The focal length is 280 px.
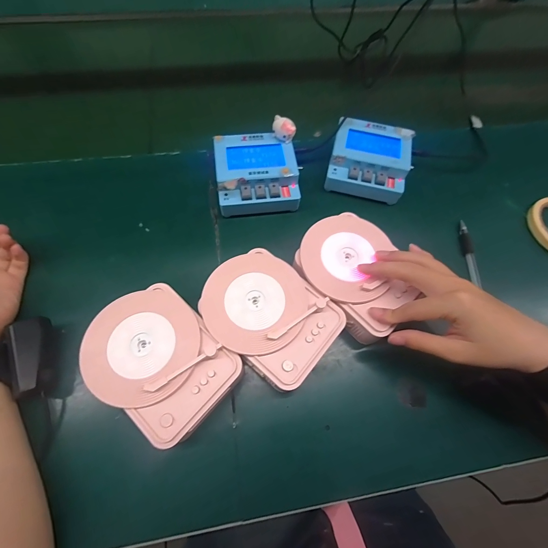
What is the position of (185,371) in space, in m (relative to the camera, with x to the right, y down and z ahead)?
(-0.077, 0.085, 0.246)

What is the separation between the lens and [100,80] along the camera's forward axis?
541mm

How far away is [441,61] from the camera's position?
480 millimetres

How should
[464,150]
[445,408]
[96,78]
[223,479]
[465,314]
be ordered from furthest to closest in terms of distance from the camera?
1. [96,78]
2. [464,150]
3. [445,408]
4. [223,479]
5. [465,314]

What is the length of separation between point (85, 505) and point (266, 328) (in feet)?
0.709

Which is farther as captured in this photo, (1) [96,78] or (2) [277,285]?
(1) [96,78]

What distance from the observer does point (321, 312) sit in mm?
277

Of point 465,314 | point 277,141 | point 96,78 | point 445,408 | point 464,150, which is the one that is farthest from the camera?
point 96,78

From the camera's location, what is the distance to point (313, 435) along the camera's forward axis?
0.891 ft

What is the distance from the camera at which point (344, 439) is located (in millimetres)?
271

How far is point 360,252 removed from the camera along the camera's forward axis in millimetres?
301

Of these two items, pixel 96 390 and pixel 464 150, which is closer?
pixel 96 390

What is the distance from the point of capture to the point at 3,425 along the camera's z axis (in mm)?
238

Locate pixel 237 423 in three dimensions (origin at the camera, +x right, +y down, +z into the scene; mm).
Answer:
(-36, 146, 274)

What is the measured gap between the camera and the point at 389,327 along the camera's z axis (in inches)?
10.78

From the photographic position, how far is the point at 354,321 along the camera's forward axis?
0.284 metres

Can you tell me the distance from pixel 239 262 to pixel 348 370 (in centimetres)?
16.2

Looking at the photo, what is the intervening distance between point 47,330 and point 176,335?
14.1cm

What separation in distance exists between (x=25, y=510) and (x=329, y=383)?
274 millimetres

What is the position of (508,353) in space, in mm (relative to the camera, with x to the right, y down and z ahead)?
(186, 63, 223)

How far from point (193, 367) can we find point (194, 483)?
4.18 inches

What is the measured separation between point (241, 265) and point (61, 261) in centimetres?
26.3

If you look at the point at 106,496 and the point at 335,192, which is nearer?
the point at 106,496
